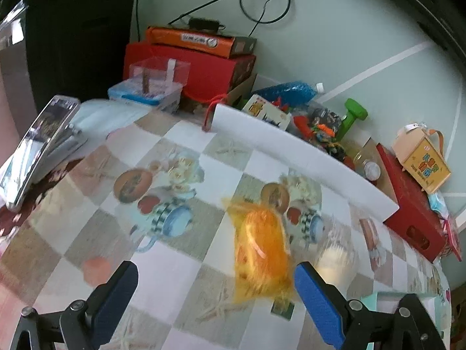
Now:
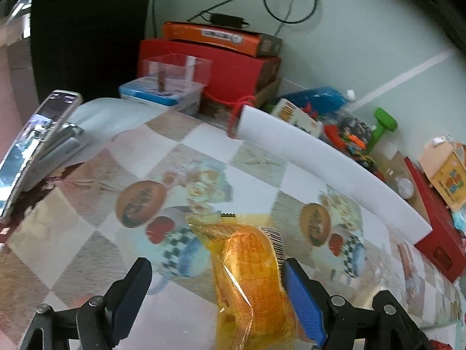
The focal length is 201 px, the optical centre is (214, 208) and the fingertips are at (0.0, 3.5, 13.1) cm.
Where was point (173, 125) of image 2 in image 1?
[157, 122]
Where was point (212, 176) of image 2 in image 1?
[188, 163]
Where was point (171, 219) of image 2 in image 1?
[157, 196]
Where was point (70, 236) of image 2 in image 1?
[78, 212]
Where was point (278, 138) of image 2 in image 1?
[246, 130]
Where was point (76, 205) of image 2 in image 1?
[82, 189]
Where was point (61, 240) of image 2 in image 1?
[71, 215]
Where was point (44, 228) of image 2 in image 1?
[57, 207]
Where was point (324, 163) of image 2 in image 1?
[289, 150]
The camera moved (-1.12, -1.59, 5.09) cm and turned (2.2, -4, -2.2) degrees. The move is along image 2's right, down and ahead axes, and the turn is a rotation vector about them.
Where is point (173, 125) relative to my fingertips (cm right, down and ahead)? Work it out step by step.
In image 1: (157, 122)
Lens distortion: too large to triangulate
Depth ≈ 23.9 cm
Right of the camera ≈ -5.3 cm
Down from the camera ≈ -10.6 cm
Offset = (right, down, depth) - fingertips = (-5.3, -10.6, 23.9) - (0.0, 3.5, 13.1) = (-5.3, -14.1, 10.8) cm
Between the fingers? no
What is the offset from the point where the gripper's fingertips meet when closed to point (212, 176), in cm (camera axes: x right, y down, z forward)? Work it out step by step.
In image 1: (188, 163)
Lens distortion: small
Corrected for the turn = (188, 163) rotated by (-2.2, 4, 2.2) degrees = (204, 171)
Disparity in x = 204 - 212 = -8 px, too small to triangulate
Depth ≈ 20.1 cm
Right of the camera = (x - centre x) * depth / focal length = (212 - 214) * 20.1 / 201 = -0.2 cm
Down from the camera = (y - centre y) * depth / focal length = (176 - 208) * 20.1 / 201 = -3.2 cm
Offset = (right, down, depth) - fingertips = (-0.2, -3.2, 20.1) - (0.0, 3.5, 13.1) = (-0.2, -6.7, 7.0) cm
Between the fingers? no
